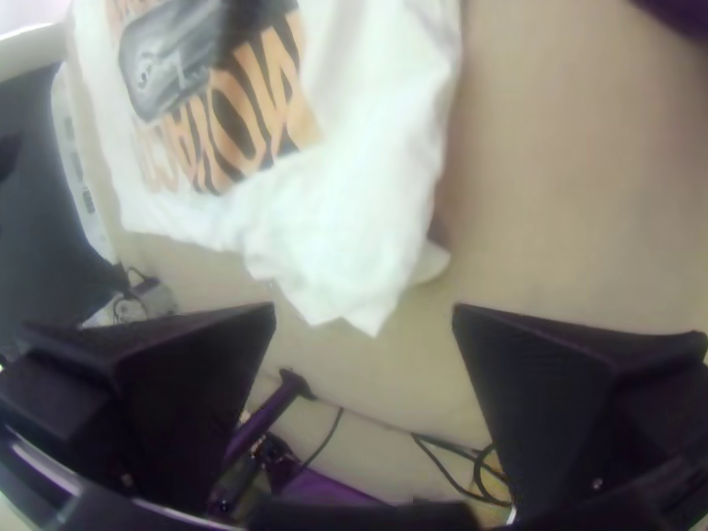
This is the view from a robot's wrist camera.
1. i need the depth for the point at <543, 149>
Answer in millimetres. Digits only.
155
2. From the camera, how far is the point at <637, 169>? Answer in millimetres. Digits only.
128
3. between the point at <627, 40> and the point at <289, 247> which is further from camera
point at <289, 247>
